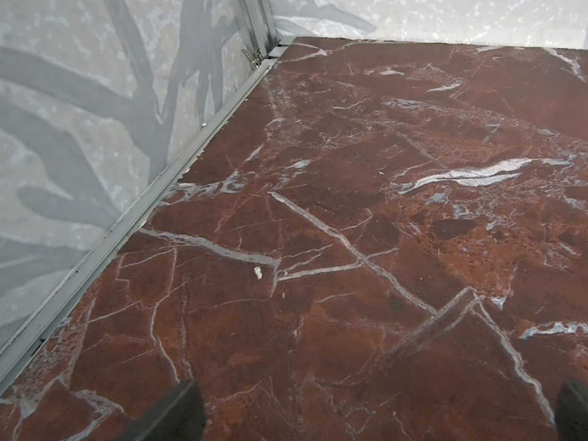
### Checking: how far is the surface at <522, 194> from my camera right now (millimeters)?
212 millimeters

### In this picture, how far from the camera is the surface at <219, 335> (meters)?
0.211 meters

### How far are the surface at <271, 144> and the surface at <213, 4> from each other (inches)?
8.3 inches

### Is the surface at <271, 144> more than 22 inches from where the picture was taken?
no

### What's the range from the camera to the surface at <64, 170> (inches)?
12.7 inches

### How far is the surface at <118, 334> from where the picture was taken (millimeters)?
229 millimeters

